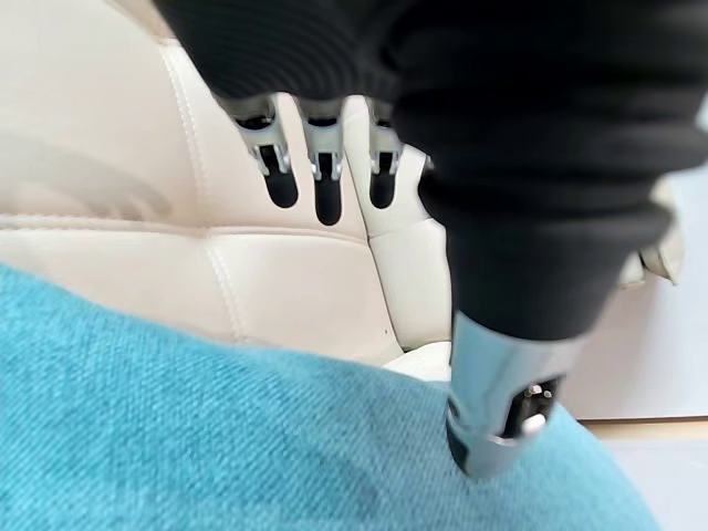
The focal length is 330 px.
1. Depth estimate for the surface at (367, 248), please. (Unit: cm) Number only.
52.7
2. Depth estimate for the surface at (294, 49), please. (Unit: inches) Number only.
2.4
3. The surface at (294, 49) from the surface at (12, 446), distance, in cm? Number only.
10.5
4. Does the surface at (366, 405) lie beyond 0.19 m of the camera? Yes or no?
no
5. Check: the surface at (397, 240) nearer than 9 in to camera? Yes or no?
no
